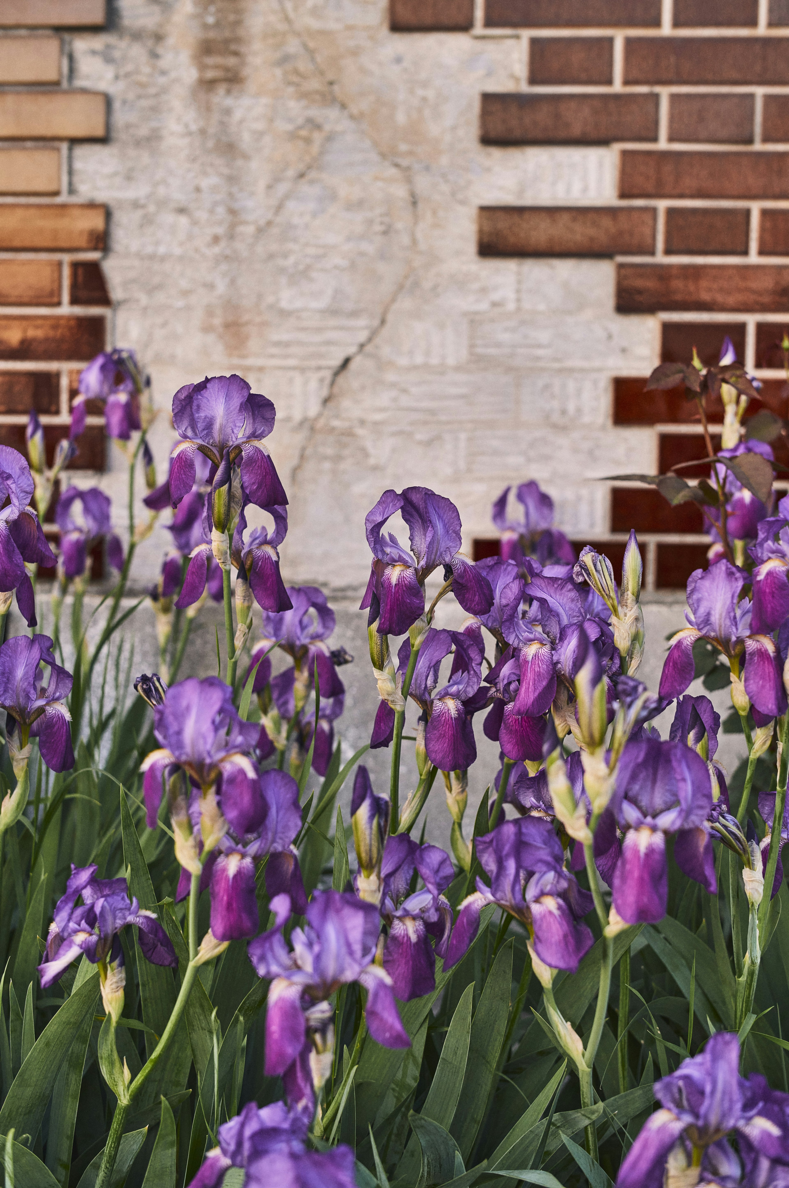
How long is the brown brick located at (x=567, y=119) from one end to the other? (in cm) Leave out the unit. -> 25.0
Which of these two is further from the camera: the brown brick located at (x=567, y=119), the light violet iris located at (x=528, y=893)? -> brown brick
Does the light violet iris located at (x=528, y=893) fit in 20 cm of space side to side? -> Yes.
